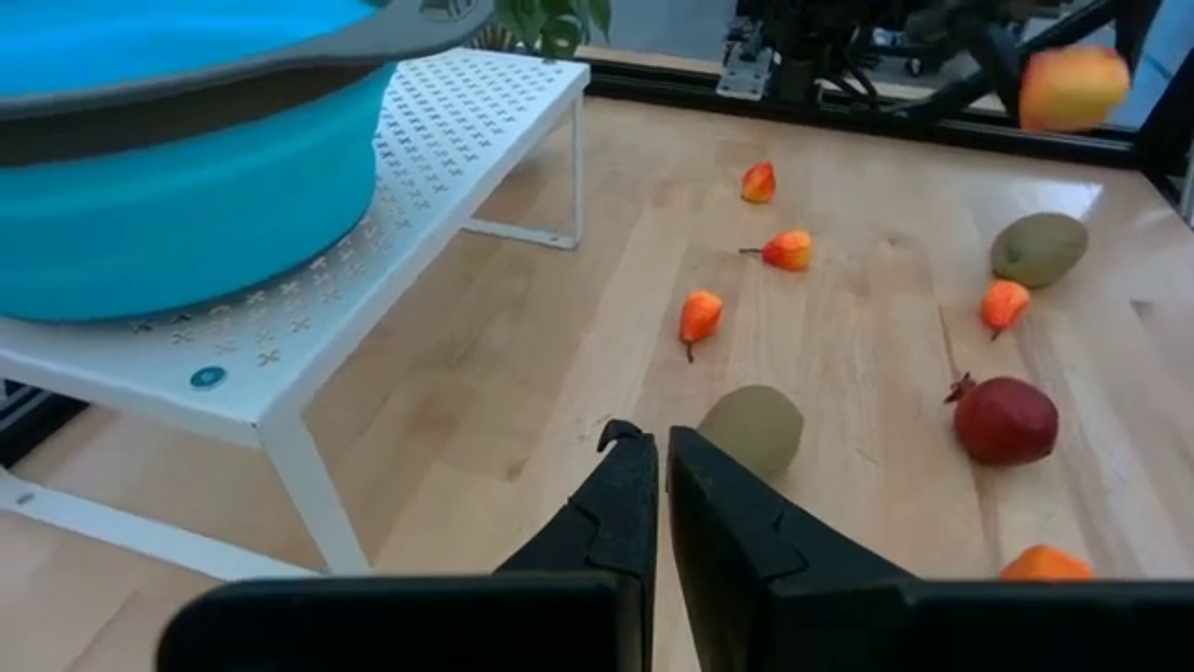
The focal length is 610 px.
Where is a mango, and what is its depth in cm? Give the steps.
Position in the image: (1075, 83)
Edges: (1074, 45), (1074, 129)
Span in pixels = 129 - 45 = 84 px
Actual span ~ 5.0 cm
Distance = focal length * actual span / span in pixels = 610 * 5.0 / 84 = 36.3 cm
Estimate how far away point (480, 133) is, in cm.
31.3
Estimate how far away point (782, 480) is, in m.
0.322
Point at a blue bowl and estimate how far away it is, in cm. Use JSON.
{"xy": [193, 105], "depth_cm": 13.4}
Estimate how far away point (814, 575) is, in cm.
5.8
